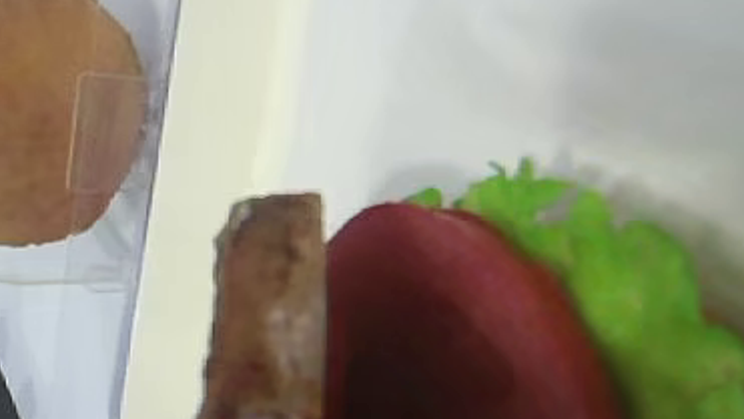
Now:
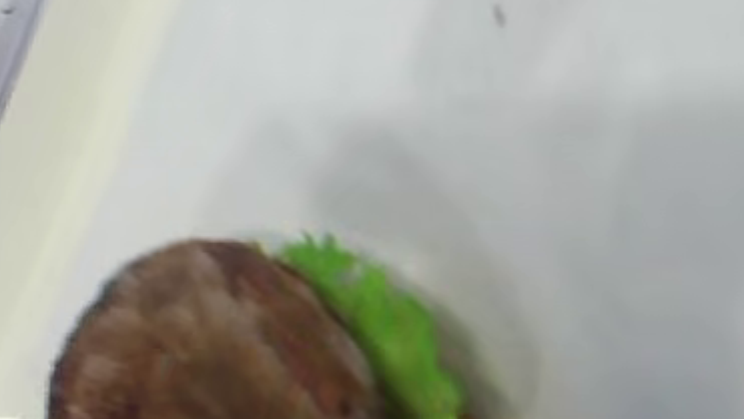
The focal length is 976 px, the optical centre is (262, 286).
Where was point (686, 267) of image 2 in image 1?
out of view
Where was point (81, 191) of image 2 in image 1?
[264, 166]
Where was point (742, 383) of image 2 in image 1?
out of view
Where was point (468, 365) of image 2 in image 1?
out of view
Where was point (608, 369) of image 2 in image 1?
out of view
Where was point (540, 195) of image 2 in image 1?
out of view
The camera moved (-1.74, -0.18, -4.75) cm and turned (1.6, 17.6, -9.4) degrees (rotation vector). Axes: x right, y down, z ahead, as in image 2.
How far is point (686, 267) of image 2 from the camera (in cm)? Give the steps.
Match in image 1: out of view, so can't triangulate
Depth ≈ 16.2 cm
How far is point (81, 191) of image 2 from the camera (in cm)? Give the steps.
Match in image 1: (264, 166)
Lens distortion: small
Without the rotation = (264, 166) rotated by (-1.6, -17.6, 9.4) degrees = (-25, 166)
Parallax in x = -25 − 81 = -106 px
Pixels from centre = -25 − 262 = -287 px
Depth = (focal length × move right − pixels from centre × move ahead) ÷ parallax = (976 × (-1.74) − (-287) × (-4.75)) ÷ (-106) = (-1698.24 − 1363.25) ÷ (-106) = -3061.49 ÷ (-106) = 28.9 cm
